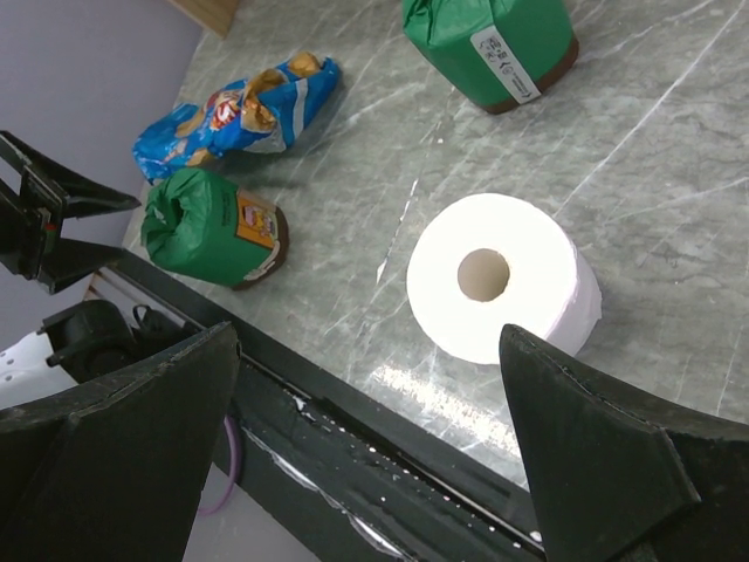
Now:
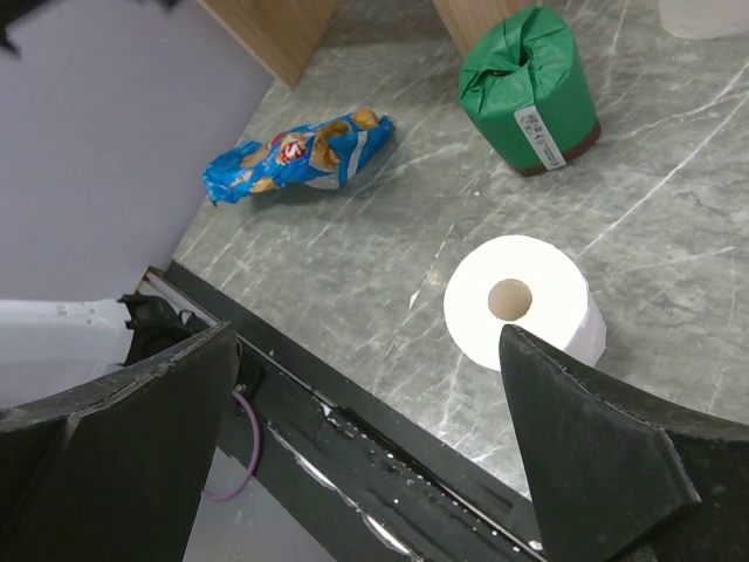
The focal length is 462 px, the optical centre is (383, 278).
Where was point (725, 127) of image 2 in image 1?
[730, 26]
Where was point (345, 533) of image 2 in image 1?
[333, 536]
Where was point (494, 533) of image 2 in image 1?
[491, 528]
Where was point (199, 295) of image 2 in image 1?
[155, 285]
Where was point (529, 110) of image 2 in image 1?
[488, 32]
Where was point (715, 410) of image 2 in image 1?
[733, 376]
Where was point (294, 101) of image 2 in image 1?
[228, 52]
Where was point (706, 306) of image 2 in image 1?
[717, 253]
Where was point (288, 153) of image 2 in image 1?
[221, 117]
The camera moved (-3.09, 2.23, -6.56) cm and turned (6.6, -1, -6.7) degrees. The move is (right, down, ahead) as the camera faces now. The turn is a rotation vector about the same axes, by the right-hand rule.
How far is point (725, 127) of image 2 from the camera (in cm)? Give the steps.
In image 1: (730, 26)
Lens distortion: small
Without the rotation = (730, 26) rotated by (-6.6, 1, 6.7) degrees = (749, 128)
Shift in x = 749 - 725 = 24 px
Pixels from centre = 749 - 383 = 366 px
Depth = (focal length · move right - pixels from centre · move ahead) / shift = (462 · (-3.09) - 366 · (-6.56)) / 24 = (-1427.58 - (-2400.96)) / 24 = 973.38 / 24 = 40.6 cm
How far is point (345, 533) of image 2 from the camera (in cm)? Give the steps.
In image 1: (333, 536)
Lens distortion: small
Without the rotation = (333, 536) rotated by (-6.6, 1, 6.7) degrees = (303, 602)
Shift in y = 602 - 533 = 69 px
Pixels from centre = 602 - 278 = 324 px
Depth = (focal length · move down - pixels from centre · move ahead) / shift = (462 · 2.23 - 324 · (-6.56)) / 69 = (1030.26 - (-2125.44)) / 69 = 3155.7 / 69 = 45.7 cm
